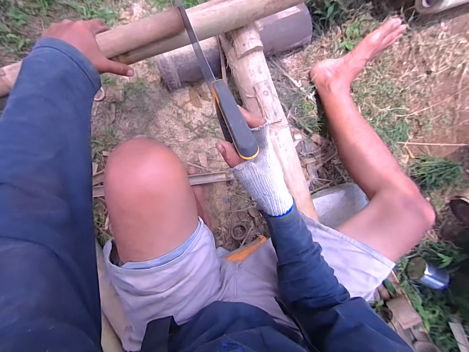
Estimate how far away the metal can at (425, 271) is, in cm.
68.8
